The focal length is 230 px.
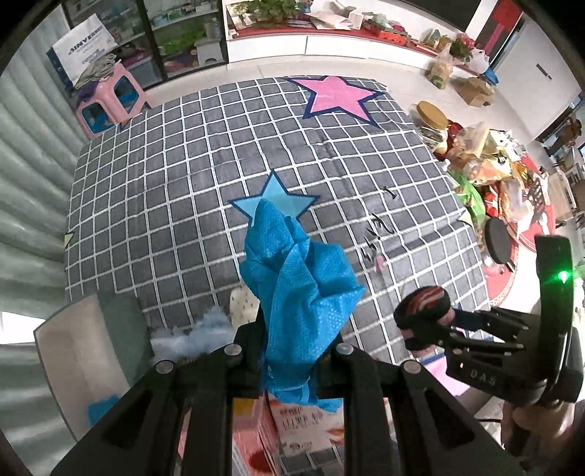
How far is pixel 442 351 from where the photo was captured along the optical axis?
28.5 centimetres

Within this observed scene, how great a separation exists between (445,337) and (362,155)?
0.33 m

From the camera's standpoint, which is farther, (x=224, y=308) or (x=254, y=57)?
(x=254, y=57)

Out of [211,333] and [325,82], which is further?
[325,82]

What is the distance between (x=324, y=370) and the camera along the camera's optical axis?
0.239ft

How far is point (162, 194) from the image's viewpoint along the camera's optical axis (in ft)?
1.06

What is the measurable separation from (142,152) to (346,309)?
1.487ft

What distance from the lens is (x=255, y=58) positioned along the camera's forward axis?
113.9 cm

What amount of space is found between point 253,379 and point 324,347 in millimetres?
28

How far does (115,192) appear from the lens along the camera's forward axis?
0.32 meters

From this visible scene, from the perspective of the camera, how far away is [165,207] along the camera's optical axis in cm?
31.8

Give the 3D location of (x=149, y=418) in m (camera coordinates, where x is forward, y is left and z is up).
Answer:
(0.041, 0.039, -0.048)

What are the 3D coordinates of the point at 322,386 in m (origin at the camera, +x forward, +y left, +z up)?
(0.066, -0.012, -0.047)

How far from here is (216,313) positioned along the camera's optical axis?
10.38 inches

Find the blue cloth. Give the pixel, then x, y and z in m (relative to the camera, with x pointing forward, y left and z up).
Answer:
[296,304], at (0.079, -0.003, -0.020)

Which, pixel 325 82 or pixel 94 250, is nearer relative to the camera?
pixel 94 250

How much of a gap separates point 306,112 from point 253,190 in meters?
0.21

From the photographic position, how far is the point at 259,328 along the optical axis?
0.300 feet
